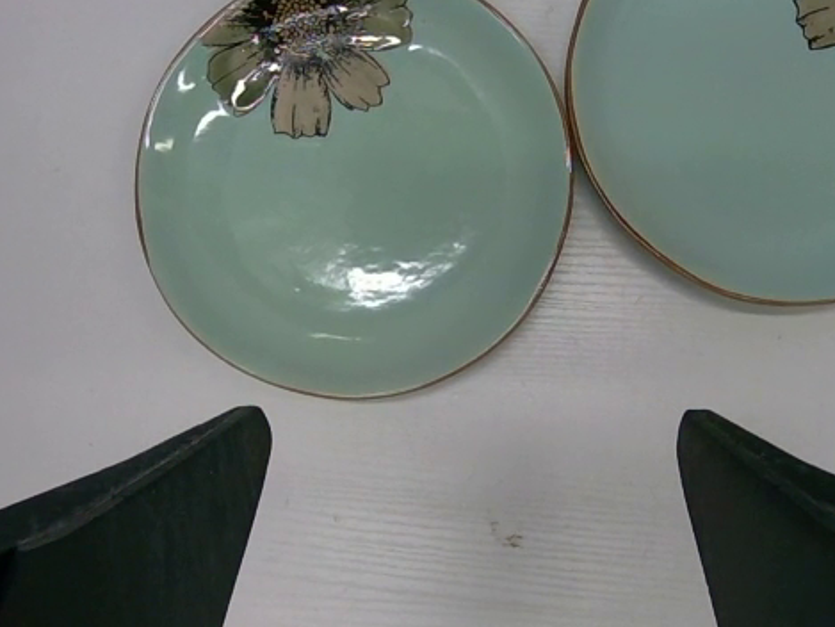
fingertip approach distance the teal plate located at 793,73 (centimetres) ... 22.0
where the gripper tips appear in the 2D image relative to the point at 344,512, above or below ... above
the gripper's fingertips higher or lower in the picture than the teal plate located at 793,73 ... lower
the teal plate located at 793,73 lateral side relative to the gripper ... right
